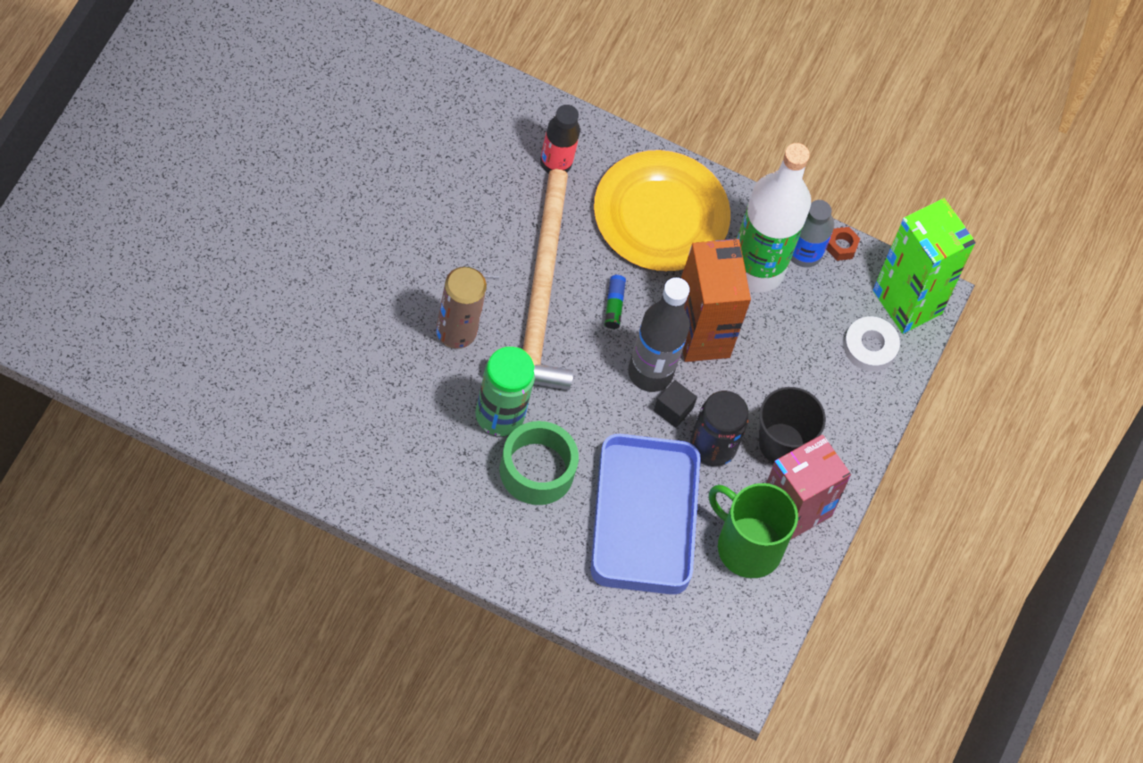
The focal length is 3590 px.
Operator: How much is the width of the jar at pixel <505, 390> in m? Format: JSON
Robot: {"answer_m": 0.06}
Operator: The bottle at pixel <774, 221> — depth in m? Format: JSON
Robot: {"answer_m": 4.56}
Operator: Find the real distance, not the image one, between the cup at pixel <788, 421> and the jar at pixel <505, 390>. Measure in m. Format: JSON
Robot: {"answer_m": 0.40}
